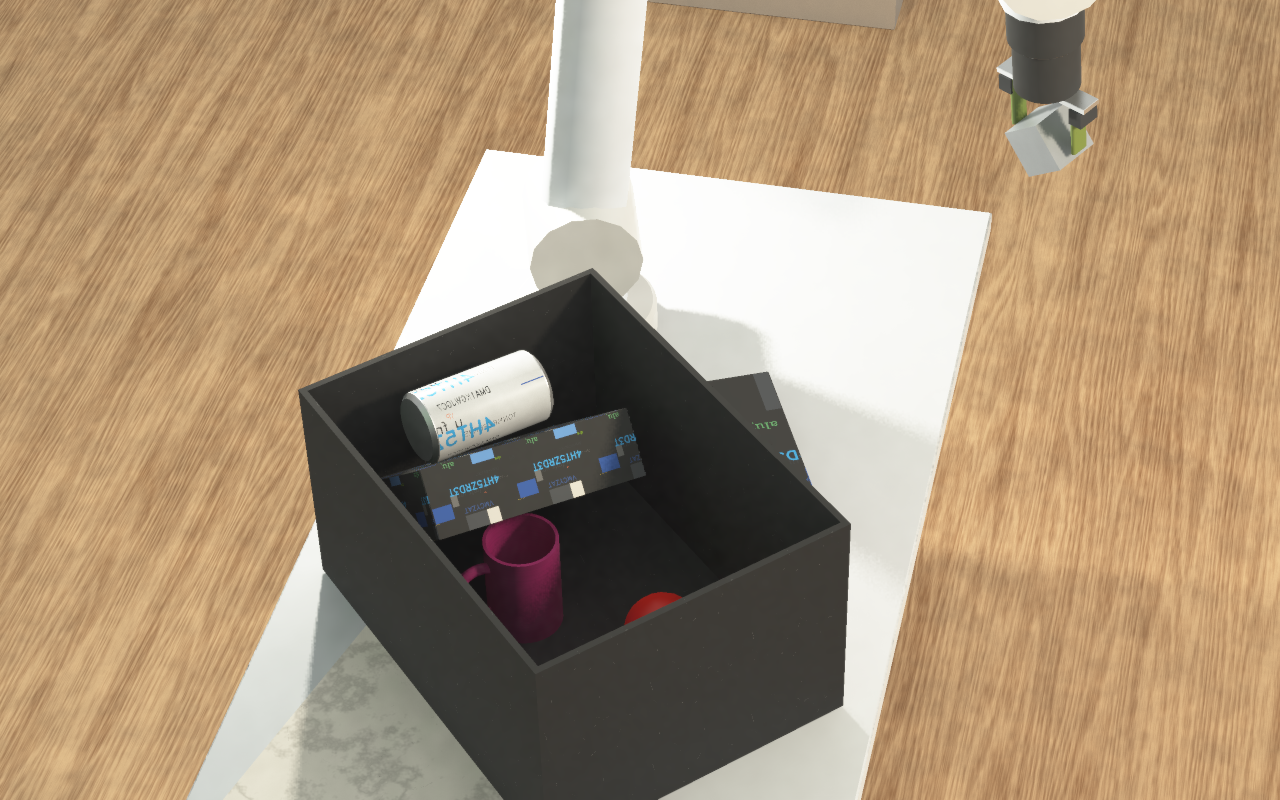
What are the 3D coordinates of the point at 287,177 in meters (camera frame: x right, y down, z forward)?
(-0.522, -0.330, 4.102)

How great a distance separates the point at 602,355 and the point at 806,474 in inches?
8.86

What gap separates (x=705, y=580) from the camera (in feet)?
8.25

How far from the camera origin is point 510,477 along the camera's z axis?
2383 mm

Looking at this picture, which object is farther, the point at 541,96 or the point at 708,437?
the point at 541,96

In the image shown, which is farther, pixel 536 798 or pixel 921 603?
pixel 921 603

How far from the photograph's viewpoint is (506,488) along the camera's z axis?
238.0 centimetres

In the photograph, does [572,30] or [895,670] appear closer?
[572,30]

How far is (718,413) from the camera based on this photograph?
2.38 m

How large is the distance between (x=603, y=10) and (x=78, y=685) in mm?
1276

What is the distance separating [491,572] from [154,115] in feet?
6.55

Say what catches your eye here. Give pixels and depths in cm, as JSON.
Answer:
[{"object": "block", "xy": [1044, 140], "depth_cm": 265.6}, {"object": "can", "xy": [476, 406], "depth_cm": 240.4}]

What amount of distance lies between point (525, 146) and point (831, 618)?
1.94 metres

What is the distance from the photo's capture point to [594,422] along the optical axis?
2425 mm

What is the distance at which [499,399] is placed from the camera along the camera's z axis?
2413 mm

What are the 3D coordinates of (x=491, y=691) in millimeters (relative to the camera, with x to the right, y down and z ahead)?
(-121, 237, 2249)

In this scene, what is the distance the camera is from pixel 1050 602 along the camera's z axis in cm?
341.8

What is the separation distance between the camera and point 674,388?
8.011 feet
